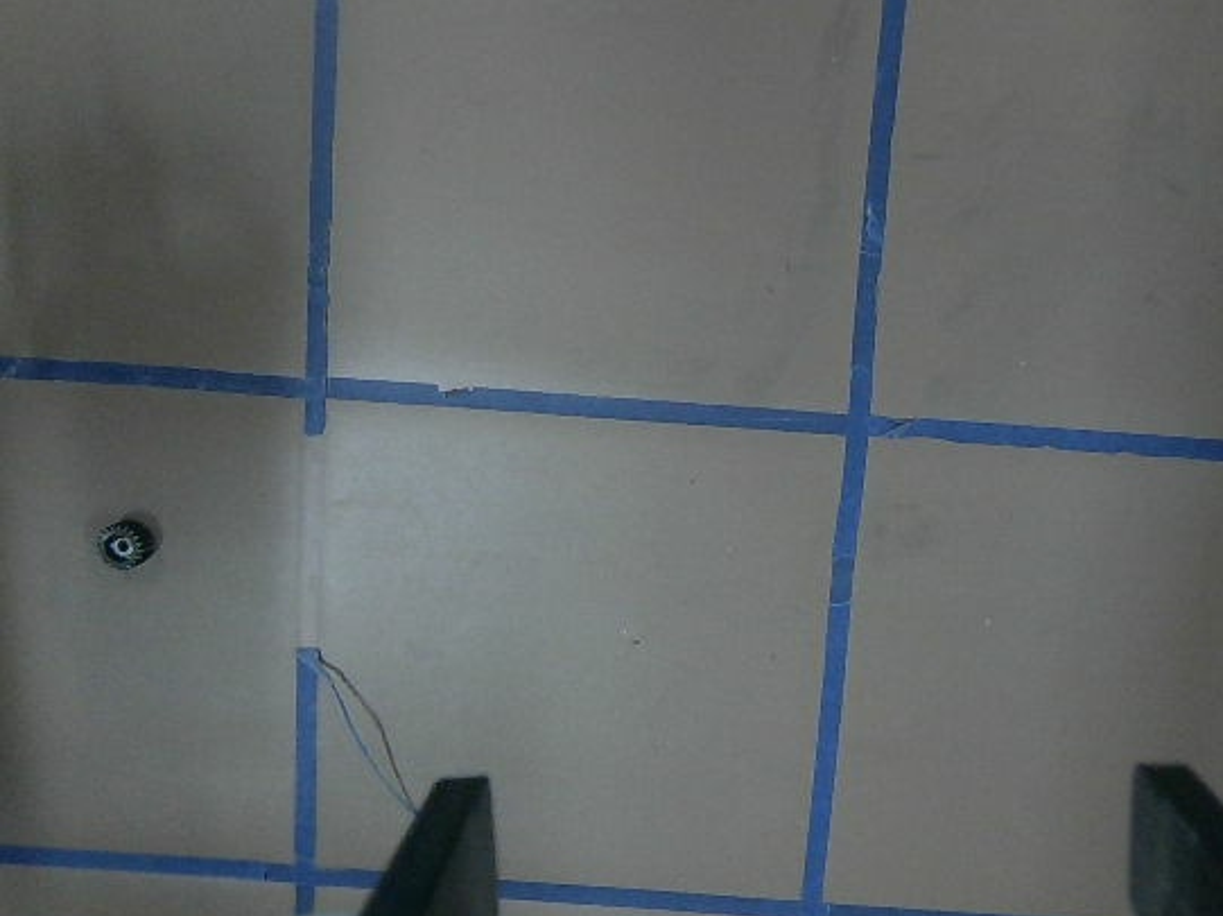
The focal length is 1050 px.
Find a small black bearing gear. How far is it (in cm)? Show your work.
Location: (127, 541)
Endpoints: (102, 556), (150, 532)
Span in the image = sqrt((150 - 102)**2 + (556 - 532)**2) = 54 px
Real span ~ 2.4 cm
Distance from the camera = focal length * real span / span in the image = 1050 * 2.4 / 54 = 46.7 cm
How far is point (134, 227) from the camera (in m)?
0.466
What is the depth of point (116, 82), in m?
0.457
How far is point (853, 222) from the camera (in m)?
0.464
